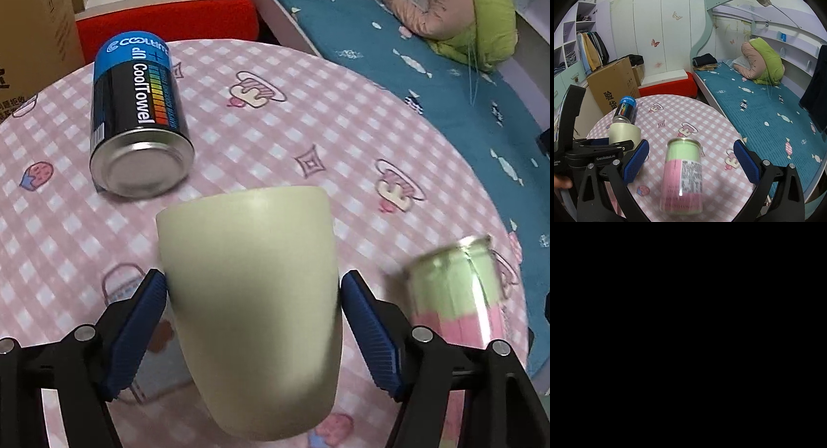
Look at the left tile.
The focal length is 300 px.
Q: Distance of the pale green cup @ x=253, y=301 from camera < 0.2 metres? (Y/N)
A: Y
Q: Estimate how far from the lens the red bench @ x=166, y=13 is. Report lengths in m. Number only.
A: 0.869
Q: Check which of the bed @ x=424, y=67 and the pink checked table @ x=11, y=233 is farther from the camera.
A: bed
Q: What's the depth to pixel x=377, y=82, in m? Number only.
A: 0.760
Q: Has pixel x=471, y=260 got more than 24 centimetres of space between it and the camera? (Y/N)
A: N
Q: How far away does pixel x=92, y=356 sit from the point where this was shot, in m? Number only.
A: 0.067
